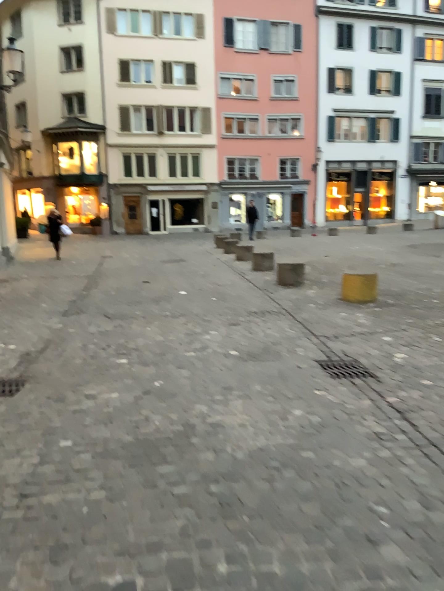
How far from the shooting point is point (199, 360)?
4609 mm

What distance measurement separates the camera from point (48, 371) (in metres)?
4.47

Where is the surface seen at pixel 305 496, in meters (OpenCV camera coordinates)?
(0.39, 0.97, 2.31)

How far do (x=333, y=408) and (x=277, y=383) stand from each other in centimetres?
63

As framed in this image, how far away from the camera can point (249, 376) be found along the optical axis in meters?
4.14

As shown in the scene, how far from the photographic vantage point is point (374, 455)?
2.74m

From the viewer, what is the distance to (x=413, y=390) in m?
3.77

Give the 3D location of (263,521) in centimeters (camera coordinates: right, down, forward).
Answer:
(18, 100, 211)

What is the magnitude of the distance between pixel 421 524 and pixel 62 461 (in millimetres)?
1844

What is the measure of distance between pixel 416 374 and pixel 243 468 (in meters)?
2.20

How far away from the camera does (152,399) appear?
3633mm

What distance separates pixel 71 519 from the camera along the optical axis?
2.19 metres

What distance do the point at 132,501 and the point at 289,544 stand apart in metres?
0.77

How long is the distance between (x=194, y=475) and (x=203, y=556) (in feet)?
2.06

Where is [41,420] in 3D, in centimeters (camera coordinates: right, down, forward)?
(-122, 89, 335)

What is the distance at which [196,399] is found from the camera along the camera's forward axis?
3.61m

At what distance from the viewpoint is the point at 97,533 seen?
2076 millimetres
